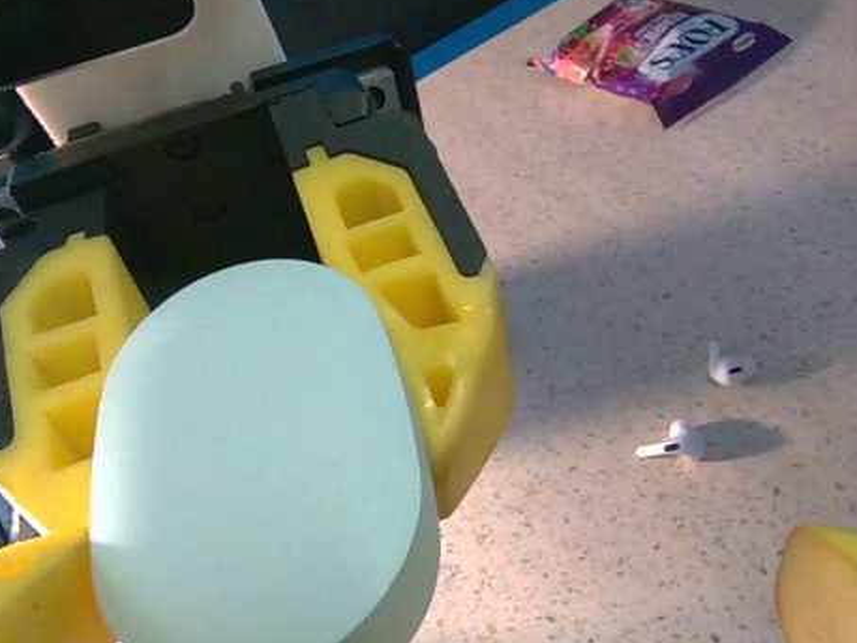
Which way must you shift to be aligned with the earbud at (x=730, y=370): left or right? Answer: Right
Along the approach axis, how far is the earbud at (x=730, y=370) ahead of the jaws? Roughly is fine. Answer: 25cm
